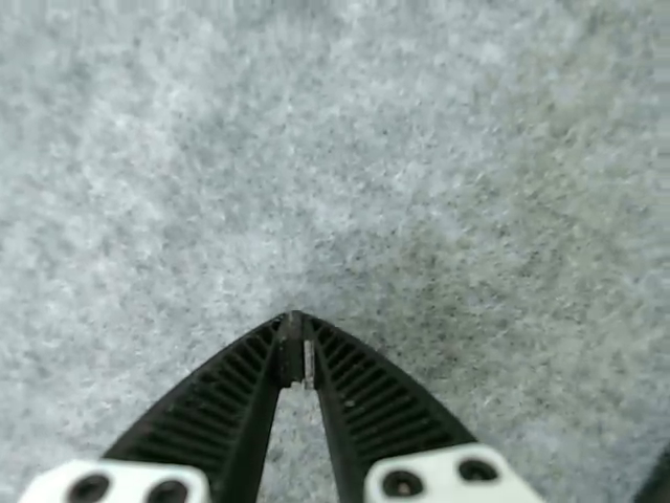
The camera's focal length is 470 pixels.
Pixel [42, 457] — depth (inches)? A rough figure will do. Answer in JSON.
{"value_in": 5}

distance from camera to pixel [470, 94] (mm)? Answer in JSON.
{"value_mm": 96}

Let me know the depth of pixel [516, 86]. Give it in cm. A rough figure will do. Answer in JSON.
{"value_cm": 10}

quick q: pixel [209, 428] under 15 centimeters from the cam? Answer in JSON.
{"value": true}

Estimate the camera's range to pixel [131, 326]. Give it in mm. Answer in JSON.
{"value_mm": 108}

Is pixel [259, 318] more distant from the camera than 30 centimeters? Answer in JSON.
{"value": false}

